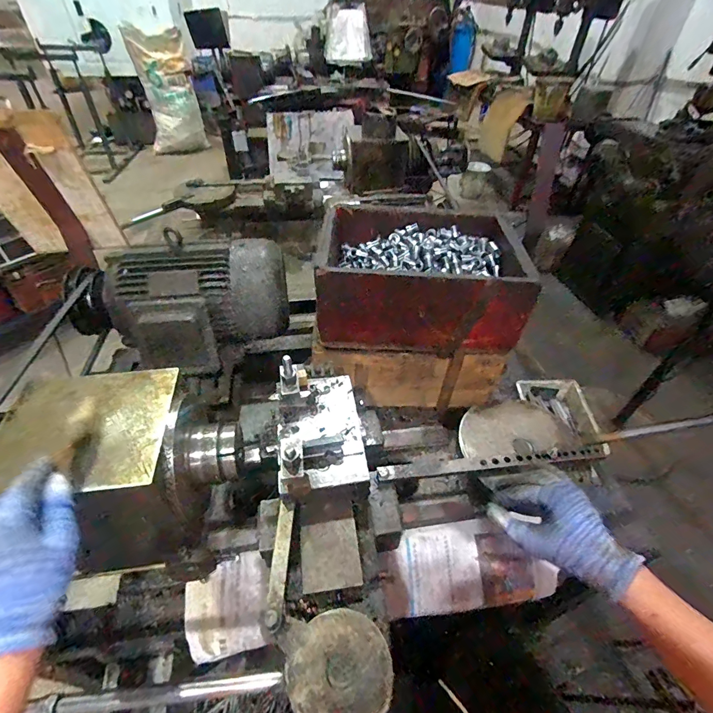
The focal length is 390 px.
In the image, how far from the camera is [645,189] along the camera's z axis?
1349 mm

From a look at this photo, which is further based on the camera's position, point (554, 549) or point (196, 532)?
point (196, 532)

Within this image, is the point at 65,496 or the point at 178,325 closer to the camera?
the point at 65,496

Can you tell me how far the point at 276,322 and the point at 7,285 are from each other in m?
1.749

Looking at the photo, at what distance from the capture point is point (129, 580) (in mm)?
566

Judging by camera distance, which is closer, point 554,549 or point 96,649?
point 554,549

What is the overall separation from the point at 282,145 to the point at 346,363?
2407 mm

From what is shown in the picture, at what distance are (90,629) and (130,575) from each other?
77 mm

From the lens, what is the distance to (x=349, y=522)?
0.488 metres

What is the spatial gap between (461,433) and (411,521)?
0.155 m

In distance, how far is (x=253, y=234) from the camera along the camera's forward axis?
1.324 m

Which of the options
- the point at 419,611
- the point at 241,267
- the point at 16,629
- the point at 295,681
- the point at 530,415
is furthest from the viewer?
the point at 241,267

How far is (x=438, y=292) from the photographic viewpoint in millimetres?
603

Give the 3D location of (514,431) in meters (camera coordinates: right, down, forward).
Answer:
(0.249, 0.117, 0.609)

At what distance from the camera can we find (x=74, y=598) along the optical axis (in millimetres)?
539

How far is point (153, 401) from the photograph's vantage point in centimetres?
44.1

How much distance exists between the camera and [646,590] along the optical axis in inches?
14.05

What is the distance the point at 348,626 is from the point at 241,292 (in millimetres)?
517

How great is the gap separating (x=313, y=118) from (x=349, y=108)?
24.0cm

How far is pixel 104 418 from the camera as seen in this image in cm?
41.8

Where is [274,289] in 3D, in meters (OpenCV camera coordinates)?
(-0.147, -0.121, 0.697)

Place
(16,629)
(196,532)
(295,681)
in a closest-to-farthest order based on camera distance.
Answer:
(16,629) → (295,681) → (196,532)

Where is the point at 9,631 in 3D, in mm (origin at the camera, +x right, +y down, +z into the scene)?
(-232, 184, 259)
